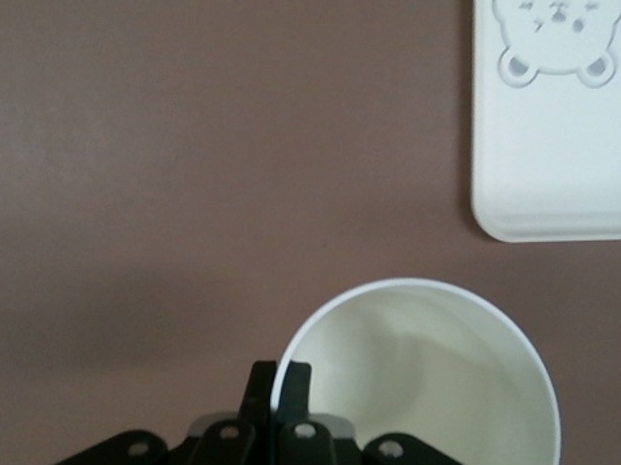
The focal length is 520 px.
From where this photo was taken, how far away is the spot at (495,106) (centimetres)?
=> About 38.6 centimetres.
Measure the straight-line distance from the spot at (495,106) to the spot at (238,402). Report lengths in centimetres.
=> Around 29.5 centimetres, point to point.
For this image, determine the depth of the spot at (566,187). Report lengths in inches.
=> Around 15.7 inches.
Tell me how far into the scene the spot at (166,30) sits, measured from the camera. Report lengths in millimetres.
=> Looks like 364 millimetres.
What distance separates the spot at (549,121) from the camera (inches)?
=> It's roughly 15.4 inches from the lens.
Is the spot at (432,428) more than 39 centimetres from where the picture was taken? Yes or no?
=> no
